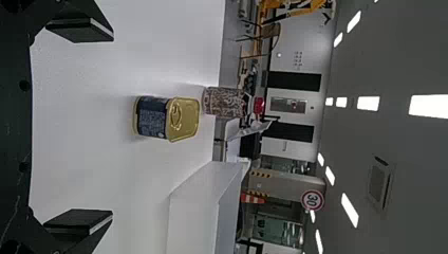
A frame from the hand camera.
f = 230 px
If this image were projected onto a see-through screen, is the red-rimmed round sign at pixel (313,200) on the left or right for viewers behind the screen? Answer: Left
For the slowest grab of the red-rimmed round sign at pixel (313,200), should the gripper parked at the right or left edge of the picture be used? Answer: Left
